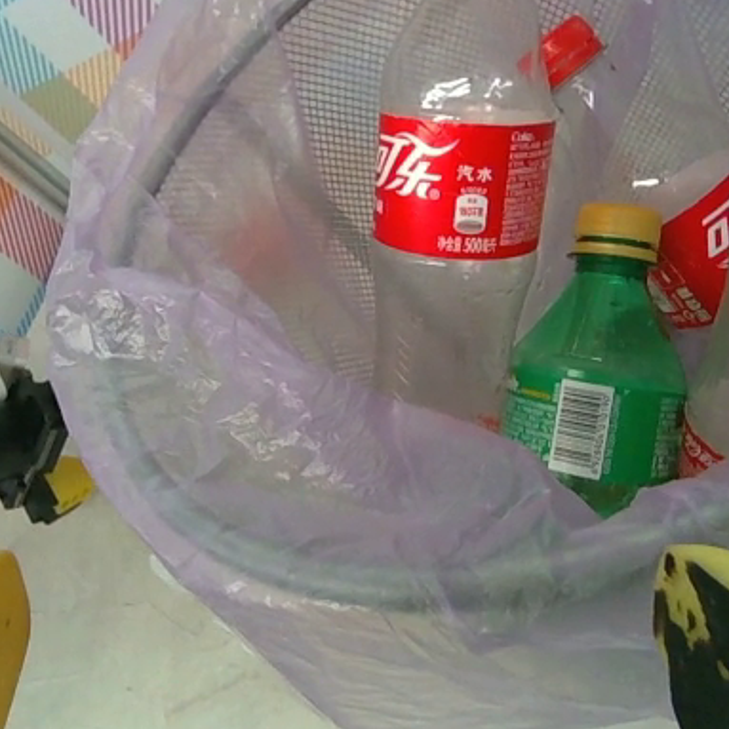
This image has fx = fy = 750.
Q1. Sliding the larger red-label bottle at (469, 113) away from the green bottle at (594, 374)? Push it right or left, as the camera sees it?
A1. left

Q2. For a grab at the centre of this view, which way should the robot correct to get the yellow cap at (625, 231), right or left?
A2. right

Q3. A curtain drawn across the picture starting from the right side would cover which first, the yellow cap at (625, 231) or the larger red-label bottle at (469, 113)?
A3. the yellow cap

